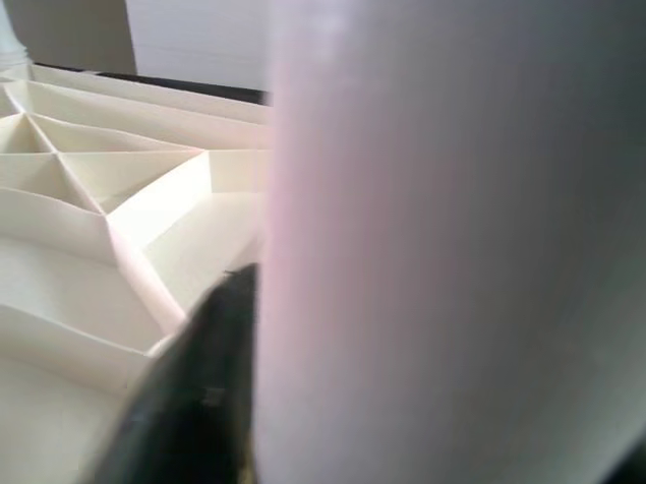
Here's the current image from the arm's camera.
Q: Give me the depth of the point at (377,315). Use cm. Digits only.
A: 6.3
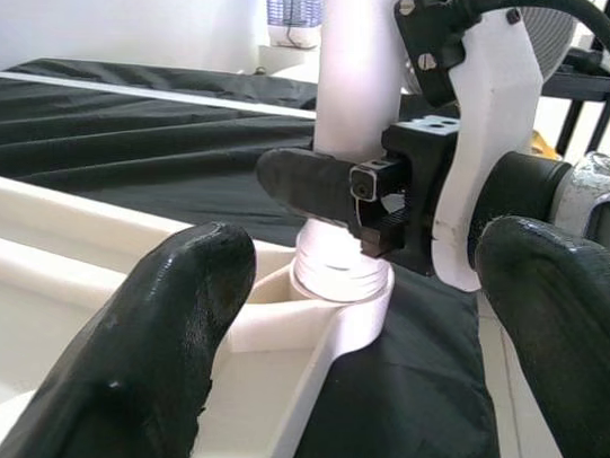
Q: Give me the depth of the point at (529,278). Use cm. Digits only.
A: 7.9
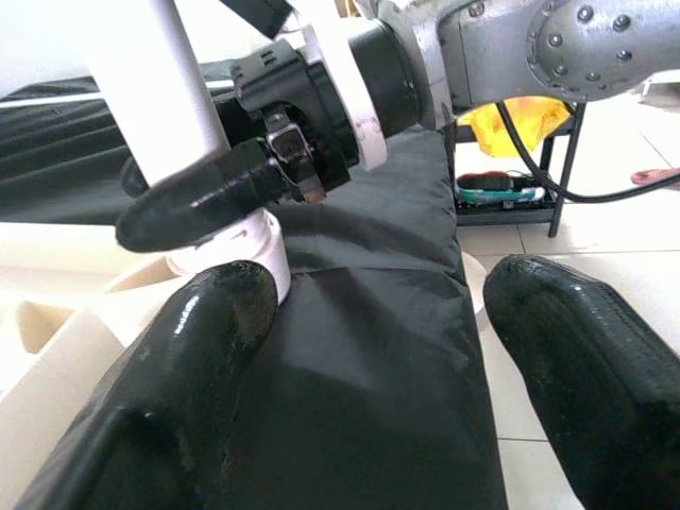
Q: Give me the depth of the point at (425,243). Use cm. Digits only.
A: 27.6
